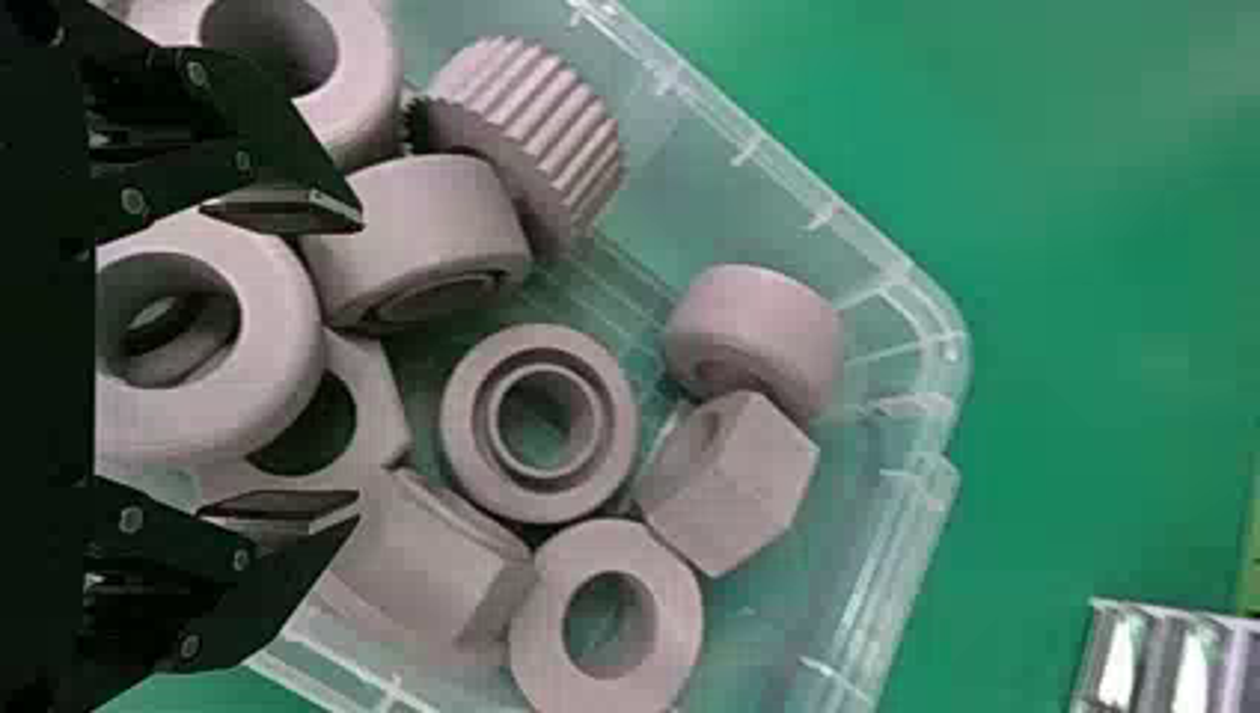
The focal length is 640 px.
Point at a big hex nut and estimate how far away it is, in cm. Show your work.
Position in the image: (720, 497)
Opposite edges: (668, 542), (790, 420)
Size in pixels = √((790 − 668)² + (542 − 420)²) = 173 px
Real size ≈ 8.7 cm
Depth = focal length × real size / size in pixels = 640 × 8.7 / 173 = 32.2 cm
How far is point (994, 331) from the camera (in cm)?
52.6
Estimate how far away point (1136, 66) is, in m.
0.682
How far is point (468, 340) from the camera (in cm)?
36.4
